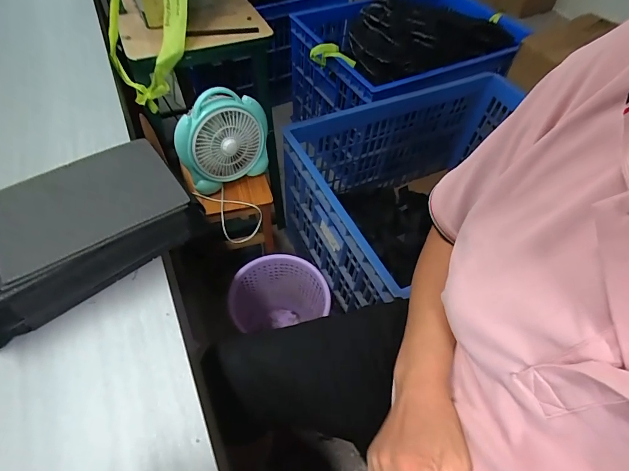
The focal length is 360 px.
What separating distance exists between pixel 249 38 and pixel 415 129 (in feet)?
2.313

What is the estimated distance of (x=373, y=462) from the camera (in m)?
0.308

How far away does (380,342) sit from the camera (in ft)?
1.657

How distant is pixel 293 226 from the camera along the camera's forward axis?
1.300 m

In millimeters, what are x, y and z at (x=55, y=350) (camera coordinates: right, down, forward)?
(-302, 134, 401)

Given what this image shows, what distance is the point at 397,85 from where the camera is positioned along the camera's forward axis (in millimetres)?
1192

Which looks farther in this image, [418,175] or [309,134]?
[418,175]

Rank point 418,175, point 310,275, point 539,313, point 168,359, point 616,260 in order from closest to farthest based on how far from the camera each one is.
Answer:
point 616,260 → point 539,313 → point 168,359 → point 310,275 → point 418,175

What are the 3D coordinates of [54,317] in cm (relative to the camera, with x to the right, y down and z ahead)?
(-31.9, 10.0, 42.3)

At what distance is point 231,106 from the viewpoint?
2.812ft

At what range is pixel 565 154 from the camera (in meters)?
0.231

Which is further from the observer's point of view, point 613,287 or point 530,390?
point 530,390

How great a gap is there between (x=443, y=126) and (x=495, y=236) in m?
1.209

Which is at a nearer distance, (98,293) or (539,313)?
(539,313)

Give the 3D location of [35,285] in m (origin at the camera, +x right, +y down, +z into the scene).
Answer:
(-0.311, 0.056, 0.384)

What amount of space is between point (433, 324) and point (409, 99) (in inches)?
39.16

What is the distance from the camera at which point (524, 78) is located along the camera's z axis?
1310 millimetres

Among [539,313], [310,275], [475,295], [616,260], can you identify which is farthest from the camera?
[310,275]

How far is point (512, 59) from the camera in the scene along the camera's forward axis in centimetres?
135.1

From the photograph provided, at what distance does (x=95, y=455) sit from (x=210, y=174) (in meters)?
0.699

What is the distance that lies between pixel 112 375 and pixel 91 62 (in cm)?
72.0

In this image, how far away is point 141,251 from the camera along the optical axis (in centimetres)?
45.3

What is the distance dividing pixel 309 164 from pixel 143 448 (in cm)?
76.3
